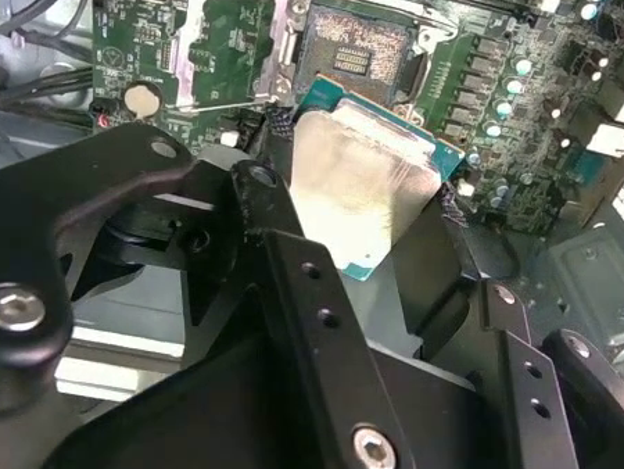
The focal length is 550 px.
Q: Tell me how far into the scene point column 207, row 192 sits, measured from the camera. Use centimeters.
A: ~10.9 centimeters
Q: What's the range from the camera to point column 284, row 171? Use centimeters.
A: ~12.3 centimeters
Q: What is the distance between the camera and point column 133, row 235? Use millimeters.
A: ~102 millimeters
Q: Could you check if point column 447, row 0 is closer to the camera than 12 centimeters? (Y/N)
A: N
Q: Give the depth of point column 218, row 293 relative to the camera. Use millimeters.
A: ~101 millimeters
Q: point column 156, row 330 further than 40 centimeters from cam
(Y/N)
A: N
